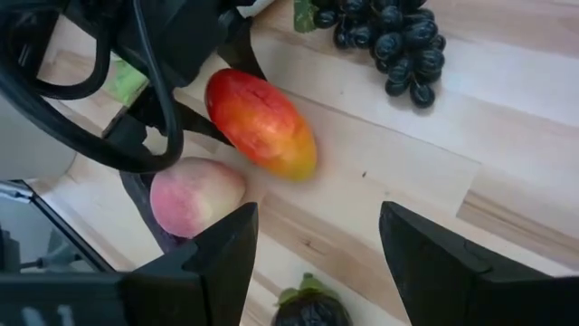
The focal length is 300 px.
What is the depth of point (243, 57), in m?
0.24
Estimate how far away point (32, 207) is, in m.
0.45
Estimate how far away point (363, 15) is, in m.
0.23
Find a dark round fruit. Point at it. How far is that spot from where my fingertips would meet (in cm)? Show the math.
Where the fingertips would meet: pixel (322, 213), depth ~ 10.9 cm
Dark round fruit: pixel (421, 32), depth ~ 20.2 cm
Ahead = object depth - fingertip depth = 20.2 - 10.9 = 9.3 cm
Right of the fingertips ~ 7.7 cm
Down from the fingertips ~ -10.9 cm
Total distance = sqrt(ahead**2 + right**2 + down**2) = sqrt(9.3**2 + 7.7**2 + (-10.9)**2) = 16.3 cm
